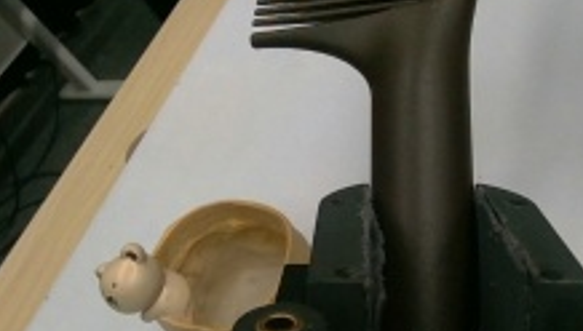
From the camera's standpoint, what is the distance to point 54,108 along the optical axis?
2006 mm

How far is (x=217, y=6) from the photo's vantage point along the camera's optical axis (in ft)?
1.987

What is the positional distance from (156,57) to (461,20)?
20.92 inches

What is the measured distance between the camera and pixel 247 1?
1.798 ft

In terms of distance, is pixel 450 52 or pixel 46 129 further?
pixel 46 129

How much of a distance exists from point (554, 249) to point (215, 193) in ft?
1.139

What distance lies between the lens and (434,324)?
77 mm

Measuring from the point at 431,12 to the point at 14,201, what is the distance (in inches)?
73.50

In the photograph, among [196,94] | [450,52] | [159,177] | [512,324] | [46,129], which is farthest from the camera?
[46,129]

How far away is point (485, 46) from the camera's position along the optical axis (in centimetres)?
38.4

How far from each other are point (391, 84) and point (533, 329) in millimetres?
44

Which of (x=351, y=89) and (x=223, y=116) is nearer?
(x=351, y=89)

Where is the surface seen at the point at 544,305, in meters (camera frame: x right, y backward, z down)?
(0.030, -0.066, 0.017)

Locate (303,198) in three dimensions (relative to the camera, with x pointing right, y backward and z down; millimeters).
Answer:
(9, -372, 21)

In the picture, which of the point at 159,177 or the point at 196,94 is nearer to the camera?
the point at 159,177

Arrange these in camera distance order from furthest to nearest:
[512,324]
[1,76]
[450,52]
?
[1,76] > [450,52] > [512,324]

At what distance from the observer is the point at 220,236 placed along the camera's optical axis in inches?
11.75

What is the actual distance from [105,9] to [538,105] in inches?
87.68

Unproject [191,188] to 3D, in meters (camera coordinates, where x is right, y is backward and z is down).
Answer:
(-0.069, -0.423, 0.017)

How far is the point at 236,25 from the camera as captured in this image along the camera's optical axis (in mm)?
529

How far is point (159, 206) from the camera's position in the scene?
426 millimetres

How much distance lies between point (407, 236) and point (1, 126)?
2215 mm

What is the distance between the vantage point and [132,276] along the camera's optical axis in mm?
249
